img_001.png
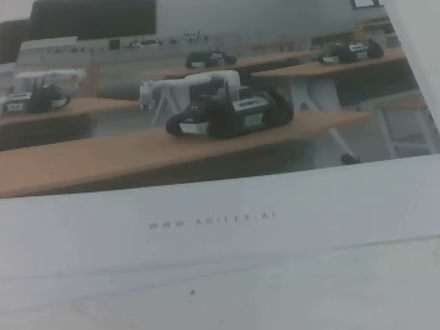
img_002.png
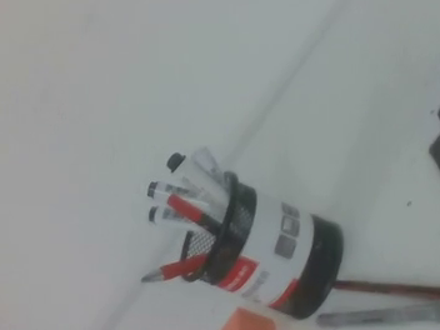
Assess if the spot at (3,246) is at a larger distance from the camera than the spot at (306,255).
yes
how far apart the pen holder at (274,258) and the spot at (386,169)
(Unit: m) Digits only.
0.111
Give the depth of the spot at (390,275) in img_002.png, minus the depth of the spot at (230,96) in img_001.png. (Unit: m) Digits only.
0.112
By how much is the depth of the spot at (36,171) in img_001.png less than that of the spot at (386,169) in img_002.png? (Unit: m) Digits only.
0.210
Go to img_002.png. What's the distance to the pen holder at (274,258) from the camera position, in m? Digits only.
0.570
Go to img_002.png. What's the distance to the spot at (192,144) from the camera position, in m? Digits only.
0.971
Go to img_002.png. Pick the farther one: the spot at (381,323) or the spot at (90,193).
spot at (90,193)
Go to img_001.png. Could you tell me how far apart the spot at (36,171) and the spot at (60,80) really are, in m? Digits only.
0.080
